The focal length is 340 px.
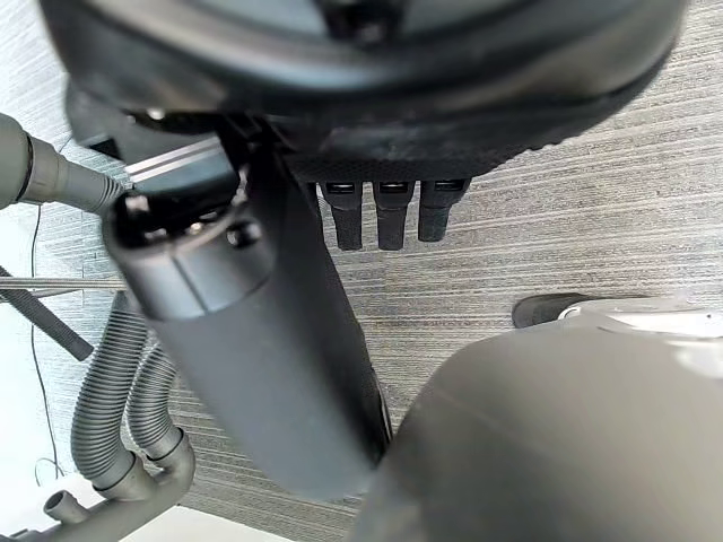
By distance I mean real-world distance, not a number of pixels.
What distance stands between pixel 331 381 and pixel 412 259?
1.818 ft

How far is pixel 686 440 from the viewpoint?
0.288 ft

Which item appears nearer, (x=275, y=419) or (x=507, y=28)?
(x=507, y=28)

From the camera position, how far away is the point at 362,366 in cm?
8.4

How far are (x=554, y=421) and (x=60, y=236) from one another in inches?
50.50

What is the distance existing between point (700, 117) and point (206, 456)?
44.33 inches

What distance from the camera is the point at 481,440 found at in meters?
0.088

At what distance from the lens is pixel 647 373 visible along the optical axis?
115 mm

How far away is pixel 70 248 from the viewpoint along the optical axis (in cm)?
95.2

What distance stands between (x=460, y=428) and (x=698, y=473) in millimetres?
56

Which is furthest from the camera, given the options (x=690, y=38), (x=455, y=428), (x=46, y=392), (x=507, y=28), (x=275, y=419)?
(x=46, y=392)

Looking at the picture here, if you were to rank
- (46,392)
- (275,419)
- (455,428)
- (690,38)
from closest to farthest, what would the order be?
(275,419) → (455,428) → (690,38) → (46,392)

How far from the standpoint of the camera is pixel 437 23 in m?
0.038

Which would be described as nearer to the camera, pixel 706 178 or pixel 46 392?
pixel 706 178

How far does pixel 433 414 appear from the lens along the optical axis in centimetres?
9.6

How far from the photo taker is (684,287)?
48.2 centimetres

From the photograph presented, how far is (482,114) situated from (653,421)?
10.1cm

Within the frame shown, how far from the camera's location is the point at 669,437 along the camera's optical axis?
3.50 inches

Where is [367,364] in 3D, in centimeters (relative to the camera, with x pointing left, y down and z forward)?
(0.0, 2.3, 8.9)

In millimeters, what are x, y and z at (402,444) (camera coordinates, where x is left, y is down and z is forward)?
(-10, 45, 92)

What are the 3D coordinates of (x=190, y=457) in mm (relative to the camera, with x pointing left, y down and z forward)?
(285, 293, 549)

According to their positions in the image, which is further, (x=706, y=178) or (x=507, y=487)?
(x=706, y=178)

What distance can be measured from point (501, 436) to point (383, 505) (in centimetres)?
3.5
